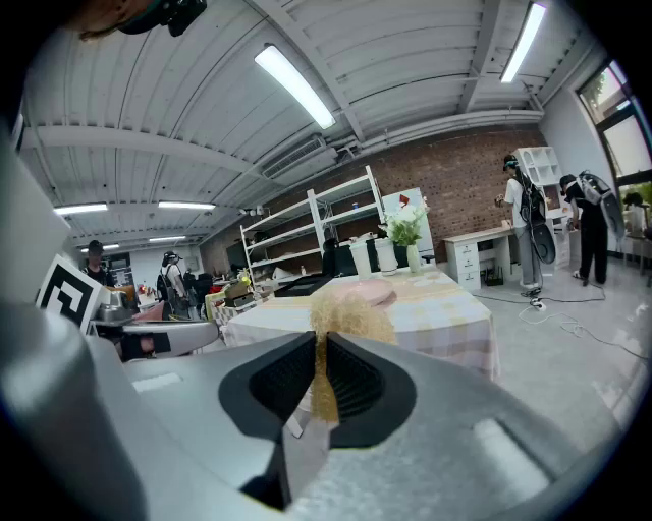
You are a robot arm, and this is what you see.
Pick the nearer of pixel <238, 337> and pixel <286, 369>. Pixel <286, 369> is in front.
Pick the nearer of pixel <204, 244> and pixel <273, 194>. Pixel <273, 194> is in front.
Pick the nearer of pixel <351, 125> and pixel <256, 150>. Pixel <351, 125> is in front.
